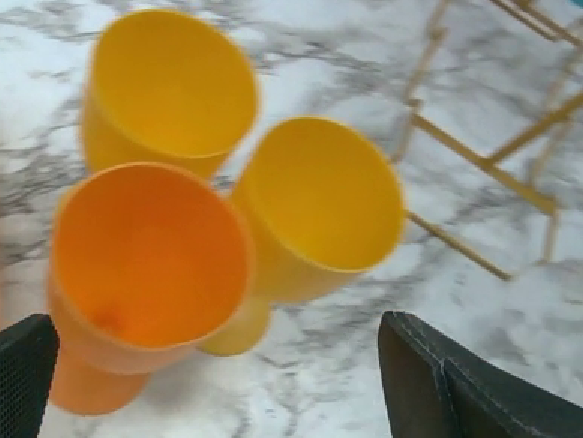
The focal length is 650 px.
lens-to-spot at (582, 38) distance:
785 mm
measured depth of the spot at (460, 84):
661 mm
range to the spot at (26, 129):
441 mm
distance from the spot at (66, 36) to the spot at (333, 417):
344 mm
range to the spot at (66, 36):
490 mm
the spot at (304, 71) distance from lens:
579 mm
